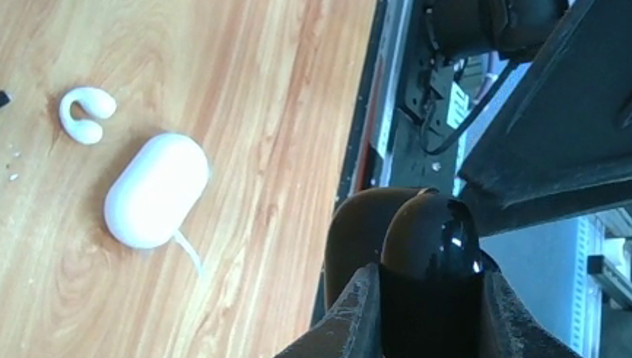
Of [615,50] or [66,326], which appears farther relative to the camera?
[66,326]

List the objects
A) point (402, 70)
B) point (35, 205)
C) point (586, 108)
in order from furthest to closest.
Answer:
point (402, 70) → point (35, 205) → point (586, 108)

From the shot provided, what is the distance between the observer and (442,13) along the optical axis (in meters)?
0.57

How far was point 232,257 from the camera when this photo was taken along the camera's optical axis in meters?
0.41

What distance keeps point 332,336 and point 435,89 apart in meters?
0.51

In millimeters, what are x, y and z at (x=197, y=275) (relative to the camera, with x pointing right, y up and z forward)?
(-66, -57, 385)

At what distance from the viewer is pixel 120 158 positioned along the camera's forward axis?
359mm

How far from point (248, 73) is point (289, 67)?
39 mm

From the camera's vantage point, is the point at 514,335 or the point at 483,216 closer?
the point at 514,335

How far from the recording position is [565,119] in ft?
0.43

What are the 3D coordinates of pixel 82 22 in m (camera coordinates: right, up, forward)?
(-0.116, 0.079, 0.353)

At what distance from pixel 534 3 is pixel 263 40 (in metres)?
0.22

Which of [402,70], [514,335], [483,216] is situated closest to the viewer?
[514,335]

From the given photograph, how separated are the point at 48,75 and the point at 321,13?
217mm

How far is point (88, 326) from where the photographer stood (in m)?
0.34

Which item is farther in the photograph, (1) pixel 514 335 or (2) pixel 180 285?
(2) pixel 180 285

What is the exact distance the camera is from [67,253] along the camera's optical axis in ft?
1.09

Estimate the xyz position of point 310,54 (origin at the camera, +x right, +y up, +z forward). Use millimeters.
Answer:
(-2, 91, 478)

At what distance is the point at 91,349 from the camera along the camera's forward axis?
0.34 metres

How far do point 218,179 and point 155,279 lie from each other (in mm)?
73

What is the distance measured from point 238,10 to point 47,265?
0.651ft

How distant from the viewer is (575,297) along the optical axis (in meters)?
0.84

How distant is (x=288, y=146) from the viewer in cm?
45.1
